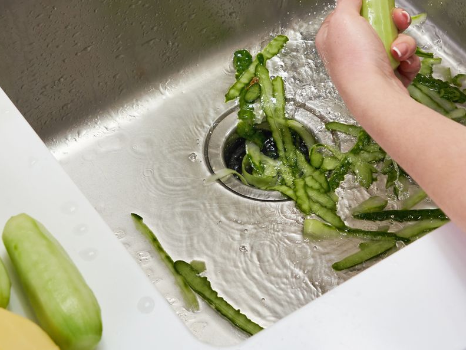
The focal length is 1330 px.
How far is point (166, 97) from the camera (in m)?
1.271
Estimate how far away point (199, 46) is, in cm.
128.0
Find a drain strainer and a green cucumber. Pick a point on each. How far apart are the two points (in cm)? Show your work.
Drain strainer: at (233, 153), depth ≈ 122.6 cm
Green cucumber: at (53, 286), depth ≈ 84.8 cm
Difference across the image ≈ 13.0 cm
Depth difference = 122.6 − 84.8 = 37.8 cm
Distance = √(difference across the image² + depth difference²) = √(13.0² + 37.8²) = 40.0 cm
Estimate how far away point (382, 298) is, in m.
0.885
